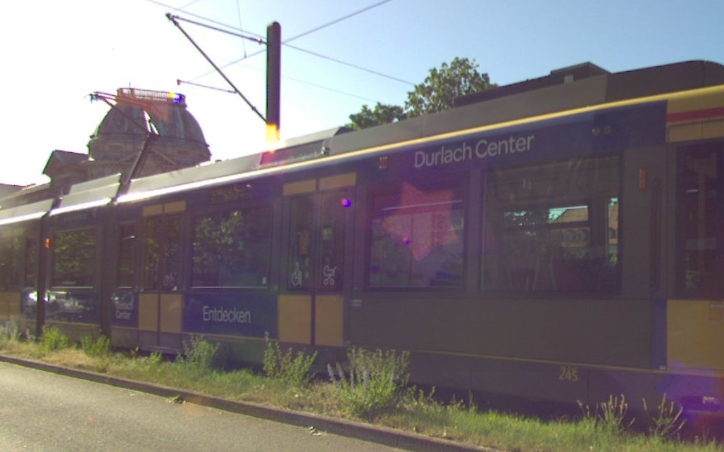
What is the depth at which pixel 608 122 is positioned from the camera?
6165mm

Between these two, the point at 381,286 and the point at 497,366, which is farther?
the point at 381,286

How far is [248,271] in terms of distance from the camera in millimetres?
10226

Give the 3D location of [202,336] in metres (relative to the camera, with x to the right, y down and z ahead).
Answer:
(-2.38, 1.64, 11.08)

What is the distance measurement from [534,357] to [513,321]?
413 millimetres

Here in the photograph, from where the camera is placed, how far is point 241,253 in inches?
409

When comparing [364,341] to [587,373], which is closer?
[587,373]

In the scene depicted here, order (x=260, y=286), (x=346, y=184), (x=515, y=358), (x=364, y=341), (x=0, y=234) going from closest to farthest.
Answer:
(x=515, y=358), (x=364, y=341), (x=346, y=184), (x=260, y=286), (x=0, y=234)

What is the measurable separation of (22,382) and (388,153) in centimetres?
708

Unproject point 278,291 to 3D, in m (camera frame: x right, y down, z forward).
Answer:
(-1.08, 0.85, 9.60)

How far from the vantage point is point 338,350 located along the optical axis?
8625mm

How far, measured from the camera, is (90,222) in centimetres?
1479

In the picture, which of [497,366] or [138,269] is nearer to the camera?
[497,366]

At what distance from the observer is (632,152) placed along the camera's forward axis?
5974 mm

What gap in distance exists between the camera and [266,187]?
10.1m

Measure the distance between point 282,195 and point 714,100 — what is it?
5.75 metres

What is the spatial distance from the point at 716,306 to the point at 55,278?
13.9 metres

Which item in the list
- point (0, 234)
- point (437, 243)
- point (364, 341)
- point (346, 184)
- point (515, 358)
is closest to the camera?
point (515, 358)

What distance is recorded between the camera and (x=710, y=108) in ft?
18.5

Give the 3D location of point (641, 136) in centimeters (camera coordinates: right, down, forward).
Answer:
(246, -77, 596)

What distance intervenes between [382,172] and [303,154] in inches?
74.2

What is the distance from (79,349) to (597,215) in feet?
33.6

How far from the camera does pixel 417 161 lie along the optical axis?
7.87 m
